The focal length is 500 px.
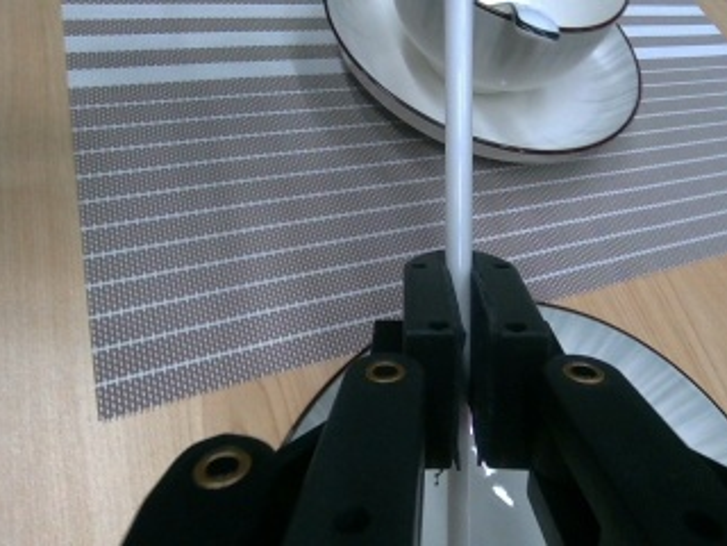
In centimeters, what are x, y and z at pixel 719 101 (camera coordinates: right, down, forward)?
(24.9, -12.1, 32.4)

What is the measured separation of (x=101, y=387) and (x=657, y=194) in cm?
28.7

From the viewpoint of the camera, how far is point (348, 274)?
8.35 inches

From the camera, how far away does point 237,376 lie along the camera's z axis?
0.185 m

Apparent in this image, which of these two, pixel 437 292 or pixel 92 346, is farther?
pixel 92 346

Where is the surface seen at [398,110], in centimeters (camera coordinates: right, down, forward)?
(1.7, -7.5, 22.7)

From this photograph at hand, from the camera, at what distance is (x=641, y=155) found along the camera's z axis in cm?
28.2

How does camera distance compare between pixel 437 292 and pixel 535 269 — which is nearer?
pixel 437 292

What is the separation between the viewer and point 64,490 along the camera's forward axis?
16.1cm

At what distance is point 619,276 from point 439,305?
19.0 centimetres

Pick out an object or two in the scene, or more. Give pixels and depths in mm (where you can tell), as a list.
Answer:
- dark-rimmed plate [562,103]: 280 mm
- long white utensil handle [460,137]: 95 mm
- white bowl [514,35]

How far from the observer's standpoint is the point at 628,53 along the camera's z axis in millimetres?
277

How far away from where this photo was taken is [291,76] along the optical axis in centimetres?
26.0

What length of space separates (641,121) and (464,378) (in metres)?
0.283

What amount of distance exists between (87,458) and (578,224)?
0.761 feet

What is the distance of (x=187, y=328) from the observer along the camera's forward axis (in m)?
0.191

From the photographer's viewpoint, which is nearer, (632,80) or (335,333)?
(335,333)

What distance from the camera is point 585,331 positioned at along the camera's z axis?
0.175 meters
